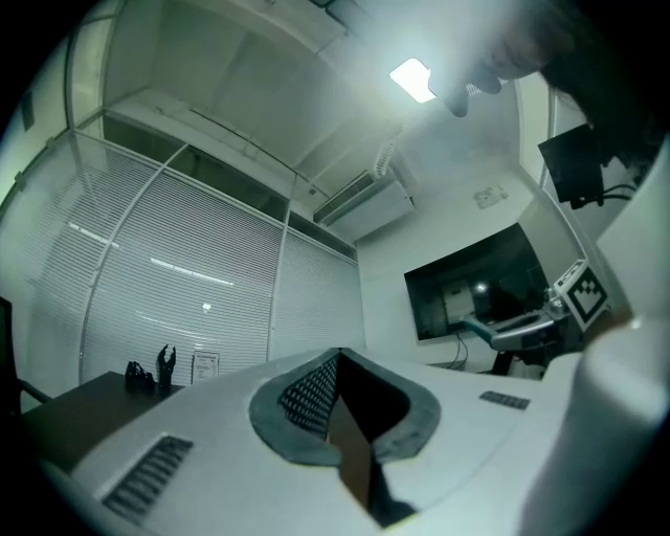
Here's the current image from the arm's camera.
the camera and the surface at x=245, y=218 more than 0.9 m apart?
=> Yes.
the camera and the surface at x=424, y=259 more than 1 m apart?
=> Yes.
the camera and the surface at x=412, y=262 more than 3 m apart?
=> No.
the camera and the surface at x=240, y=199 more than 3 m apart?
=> No.
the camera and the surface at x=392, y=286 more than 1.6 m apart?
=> Yes.
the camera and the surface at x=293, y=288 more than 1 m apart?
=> Yes.
